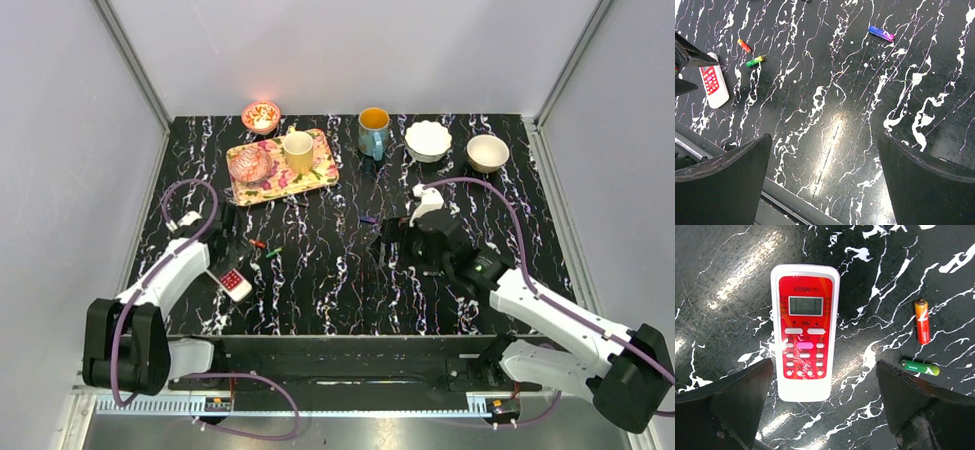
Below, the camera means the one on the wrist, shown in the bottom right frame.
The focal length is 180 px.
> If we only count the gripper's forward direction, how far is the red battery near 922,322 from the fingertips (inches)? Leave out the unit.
1.7
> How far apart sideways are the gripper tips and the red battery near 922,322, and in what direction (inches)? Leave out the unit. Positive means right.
+3.7
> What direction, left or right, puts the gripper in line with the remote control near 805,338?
left
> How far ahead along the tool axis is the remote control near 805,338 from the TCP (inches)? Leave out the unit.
0.9
